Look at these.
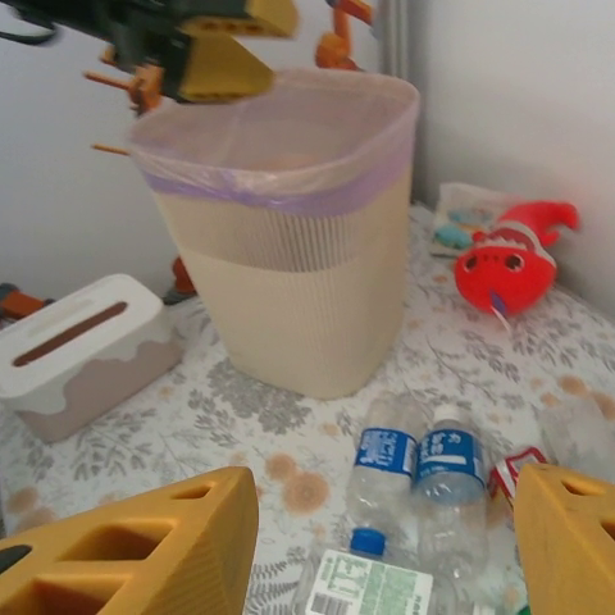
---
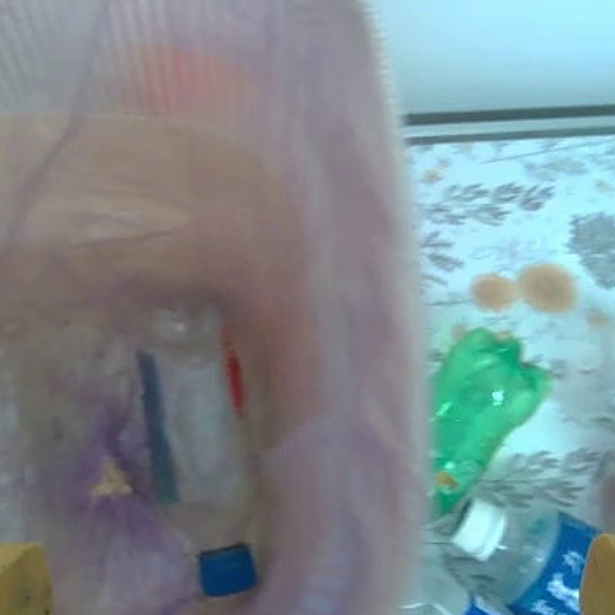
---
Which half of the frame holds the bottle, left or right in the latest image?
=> Right.
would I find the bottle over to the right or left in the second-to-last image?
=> Right.
